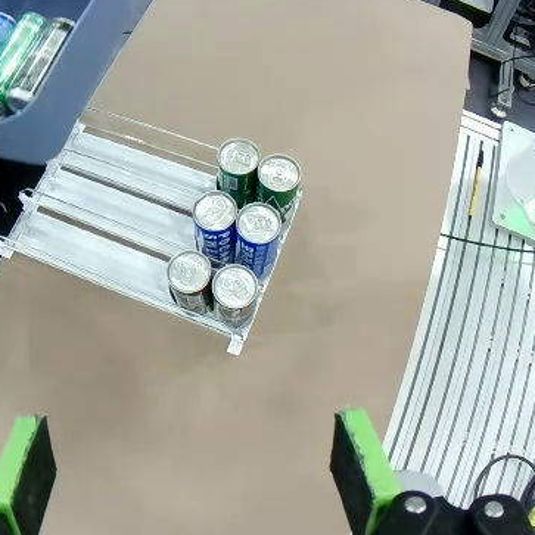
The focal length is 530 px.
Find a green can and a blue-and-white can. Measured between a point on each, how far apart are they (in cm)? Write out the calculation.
Green can: pixel (239, 156), depth ~ 62.9 cm
Blue-and-white can: pixel (215, 210), depth ~ 60.5 cm
Offset across the image ~ 7.3 cm
Depth offset = 62.9 - 60.5 = 2.4 cm
Total distance = sqrt(offset across the image**2 + depth offset**2) = sqrt(7.3**2 + 2.4**2) = 7.7 cm
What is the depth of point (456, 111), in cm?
80.5
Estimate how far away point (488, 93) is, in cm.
184.4
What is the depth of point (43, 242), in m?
0.75
